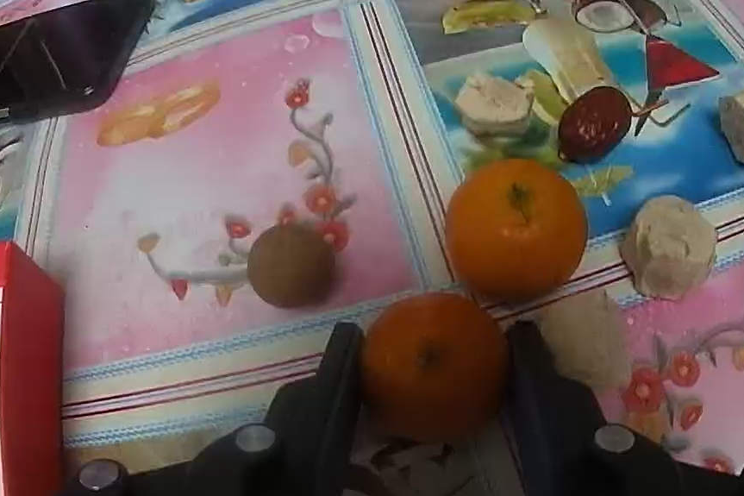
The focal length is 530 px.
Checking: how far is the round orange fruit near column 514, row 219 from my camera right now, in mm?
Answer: Approximately 117 millimetres.
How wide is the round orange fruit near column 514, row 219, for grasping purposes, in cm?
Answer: Approximately 3.3 centimetres.
